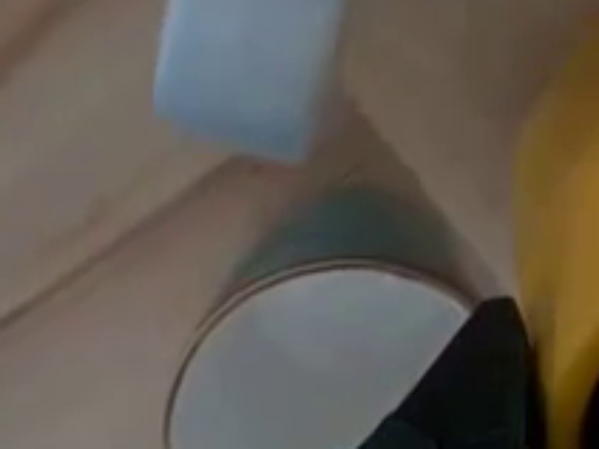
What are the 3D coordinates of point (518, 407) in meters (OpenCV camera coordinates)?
(0.018, 0.015, 0.074)

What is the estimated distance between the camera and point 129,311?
1.207ft

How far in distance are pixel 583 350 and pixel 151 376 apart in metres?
0.31

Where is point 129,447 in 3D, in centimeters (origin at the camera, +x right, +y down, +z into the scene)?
(-6.4, 8.7, 38.3)

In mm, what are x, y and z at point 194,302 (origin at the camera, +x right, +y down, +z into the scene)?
(-38, 29, 366)

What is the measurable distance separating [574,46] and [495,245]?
4.9cm

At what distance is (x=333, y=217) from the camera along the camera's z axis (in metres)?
0.35

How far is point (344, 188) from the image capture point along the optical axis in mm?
352

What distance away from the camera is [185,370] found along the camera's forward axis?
249mm

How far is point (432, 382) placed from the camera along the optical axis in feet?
0.26

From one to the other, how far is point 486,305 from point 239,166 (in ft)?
0.84

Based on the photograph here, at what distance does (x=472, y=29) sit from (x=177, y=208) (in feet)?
0.60

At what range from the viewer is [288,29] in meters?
0.09

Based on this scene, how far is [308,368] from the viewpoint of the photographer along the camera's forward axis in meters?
0.25

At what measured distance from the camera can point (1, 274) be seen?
1.201 feet

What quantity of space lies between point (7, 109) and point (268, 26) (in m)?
0.28

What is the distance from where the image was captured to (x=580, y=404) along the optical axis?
0.08 m
